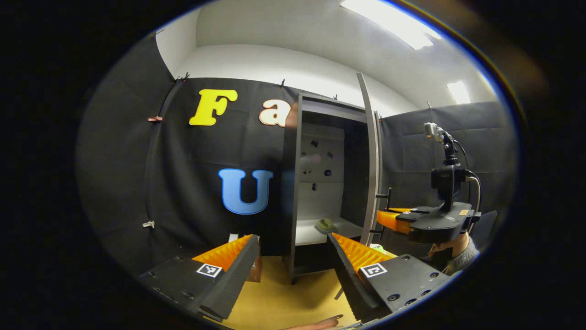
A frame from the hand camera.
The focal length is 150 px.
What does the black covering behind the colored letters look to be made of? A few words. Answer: Black fabric or cloth-like sheeting
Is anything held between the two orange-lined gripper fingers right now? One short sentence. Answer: No, there is nothing gripped between the fingers.
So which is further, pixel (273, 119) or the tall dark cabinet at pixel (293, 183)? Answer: pixel (273, 119)
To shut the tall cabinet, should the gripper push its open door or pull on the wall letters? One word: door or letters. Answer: Door
